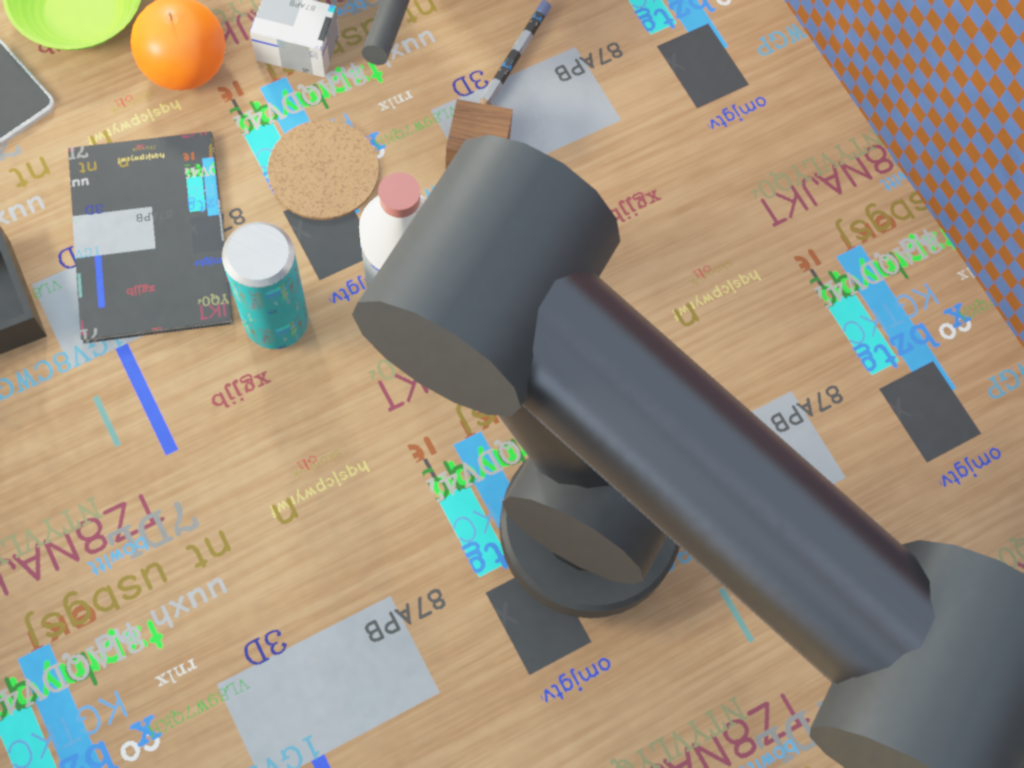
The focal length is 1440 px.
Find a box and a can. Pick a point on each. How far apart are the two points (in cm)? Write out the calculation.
Box: pixel (295, 34), depth ≈ 123.1 cm
Can: pixel (266, 284), depth ≈ 105.7 cm
Difference across the image ≈ 22.6 cm
Depth difference = 123.1 − 105.7 = 17.4 cm
Straight-line distance = √(difference across the image² + depth difference²) = √(22.6² + 17.4²) = 28.5 cm
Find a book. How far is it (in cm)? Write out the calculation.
Position in the image: (148, 237)
Edge pixels: (74, 245), (222, 229)
Size in pixels = √((222 − 74)² + (245 − 229)²) = 149 px
Actual size ≈ 12.1 cm
Distance from the camera = focal length × actual size / size in pixels = 1440 × 12.1 / 149 = 116.9 cm
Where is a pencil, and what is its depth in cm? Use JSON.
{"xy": [515, 53], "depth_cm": 127.6}
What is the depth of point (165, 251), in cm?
119.4
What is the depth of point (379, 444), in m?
1.156
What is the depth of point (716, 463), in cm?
75.9
